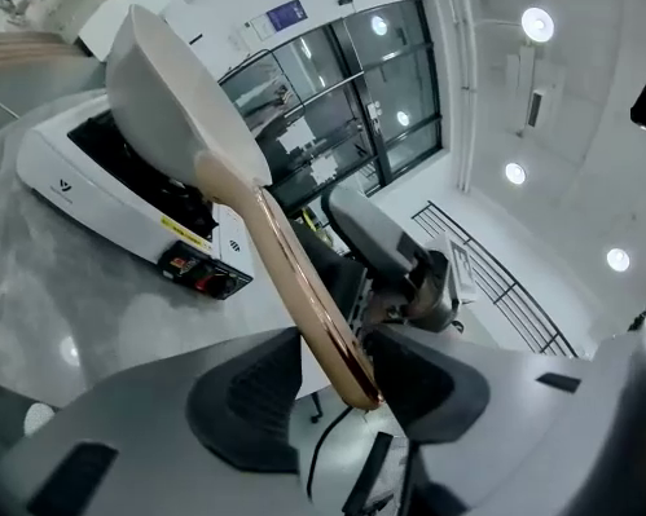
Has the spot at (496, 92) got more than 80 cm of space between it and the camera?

yes

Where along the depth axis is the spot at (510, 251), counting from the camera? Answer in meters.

3.344 m

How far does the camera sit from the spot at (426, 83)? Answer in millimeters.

2585 mm

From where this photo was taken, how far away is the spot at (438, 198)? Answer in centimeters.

460.8 cm

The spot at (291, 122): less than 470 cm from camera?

yes

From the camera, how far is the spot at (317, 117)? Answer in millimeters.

2522 mm

